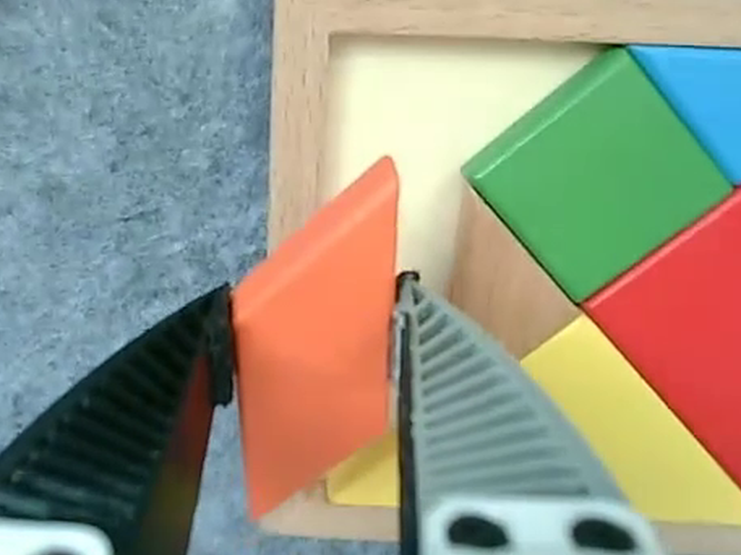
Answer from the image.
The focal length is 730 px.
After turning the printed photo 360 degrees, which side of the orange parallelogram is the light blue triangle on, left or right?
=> right
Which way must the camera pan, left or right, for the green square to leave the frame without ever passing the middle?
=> left
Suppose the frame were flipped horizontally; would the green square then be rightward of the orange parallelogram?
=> no
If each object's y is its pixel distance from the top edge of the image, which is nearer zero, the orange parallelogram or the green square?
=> the green square
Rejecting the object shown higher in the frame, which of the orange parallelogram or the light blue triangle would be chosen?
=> the orange parallelogram
